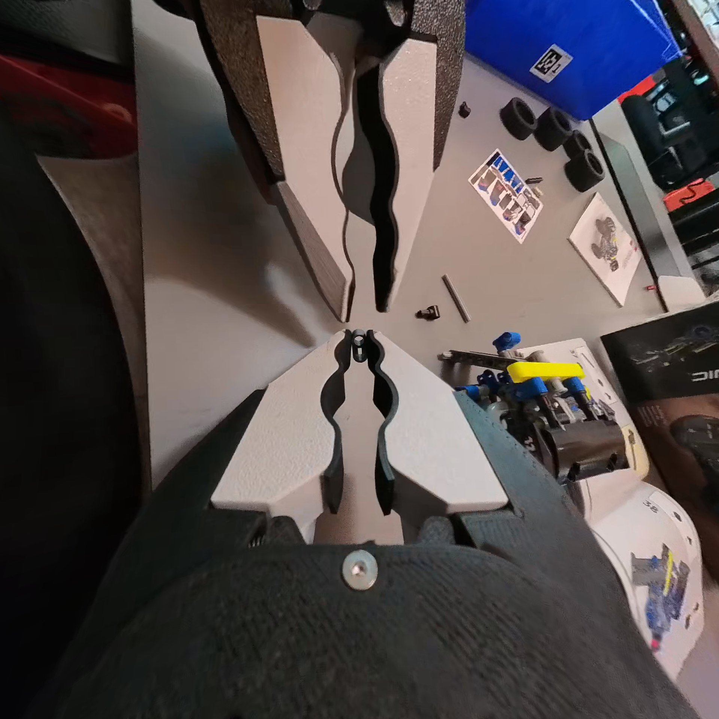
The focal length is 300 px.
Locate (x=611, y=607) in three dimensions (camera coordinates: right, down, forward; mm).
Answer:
(41, 40, 49)

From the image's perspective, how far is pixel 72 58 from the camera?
192mm

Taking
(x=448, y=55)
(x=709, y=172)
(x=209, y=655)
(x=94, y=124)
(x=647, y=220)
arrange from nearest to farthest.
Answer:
(x=209, y=655)
(x=448, y=55)
(x=647, y=220)
(x=94, y=124)
(x=709, y=172)

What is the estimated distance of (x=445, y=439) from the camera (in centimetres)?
7.8

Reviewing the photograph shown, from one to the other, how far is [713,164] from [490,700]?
2194 millimetres

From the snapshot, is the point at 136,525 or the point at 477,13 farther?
the point at 477,13

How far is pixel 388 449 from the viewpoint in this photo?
0.246 ft

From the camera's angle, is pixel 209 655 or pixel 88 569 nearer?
pixel 209 655

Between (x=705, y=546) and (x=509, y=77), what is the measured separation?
0.55 meters

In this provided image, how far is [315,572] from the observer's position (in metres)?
0.05

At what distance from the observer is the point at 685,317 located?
9.78 inches

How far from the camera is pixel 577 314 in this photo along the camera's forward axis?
301 mm

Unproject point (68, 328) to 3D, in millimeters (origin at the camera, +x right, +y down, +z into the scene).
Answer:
(-120, -13, 125)

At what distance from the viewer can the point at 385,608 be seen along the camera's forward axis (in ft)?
0.15

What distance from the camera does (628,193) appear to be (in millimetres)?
463

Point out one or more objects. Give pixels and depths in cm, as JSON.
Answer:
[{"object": "sticker sheet", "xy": [506, 196], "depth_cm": 30.0}, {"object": "blue bin", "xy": [564, 42], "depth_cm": 34.3}]

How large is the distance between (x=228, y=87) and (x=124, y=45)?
0.21 m

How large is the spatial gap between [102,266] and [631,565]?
0.40 metres
